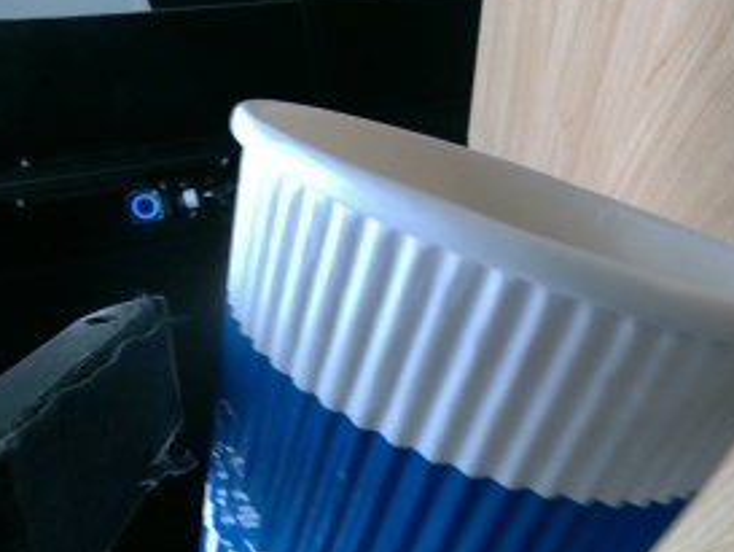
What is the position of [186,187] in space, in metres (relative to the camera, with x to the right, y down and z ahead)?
(-0.412, -0.204, 1.385)

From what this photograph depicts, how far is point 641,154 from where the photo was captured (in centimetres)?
27.4

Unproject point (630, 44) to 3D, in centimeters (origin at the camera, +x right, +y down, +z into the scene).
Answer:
(12.5, -11.0, 26.8)

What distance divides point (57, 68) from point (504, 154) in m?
1.094

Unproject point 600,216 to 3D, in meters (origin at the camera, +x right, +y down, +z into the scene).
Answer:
(0.054, -0.014, 0.131)

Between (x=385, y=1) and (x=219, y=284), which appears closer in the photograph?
(x=385, y=1)

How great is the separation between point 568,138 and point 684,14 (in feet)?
0.442

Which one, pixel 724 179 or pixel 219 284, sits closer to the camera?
pixel 724 179

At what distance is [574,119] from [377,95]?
1.122 m

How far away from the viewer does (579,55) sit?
0.323m

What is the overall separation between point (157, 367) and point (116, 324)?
0.010 m

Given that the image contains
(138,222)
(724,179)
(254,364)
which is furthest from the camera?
(138,222)

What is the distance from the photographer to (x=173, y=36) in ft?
4.028

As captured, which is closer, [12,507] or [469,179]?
[12,507]

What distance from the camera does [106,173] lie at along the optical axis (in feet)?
4.465

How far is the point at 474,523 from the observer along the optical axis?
0.049 m

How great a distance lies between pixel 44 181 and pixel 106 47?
1.099ft

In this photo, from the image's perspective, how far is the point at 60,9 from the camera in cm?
131.0

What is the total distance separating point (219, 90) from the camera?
133.4 cm

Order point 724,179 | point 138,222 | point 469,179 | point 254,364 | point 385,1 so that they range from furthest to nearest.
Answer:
point 138,222
point 385,1
point 724,179
point 469,179
point 254,364

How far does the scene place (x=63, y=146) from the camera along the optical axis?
137.2 centimetres

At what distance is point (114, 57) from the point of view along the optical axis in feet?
4.064

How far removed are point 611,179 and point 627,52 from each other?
0.067m
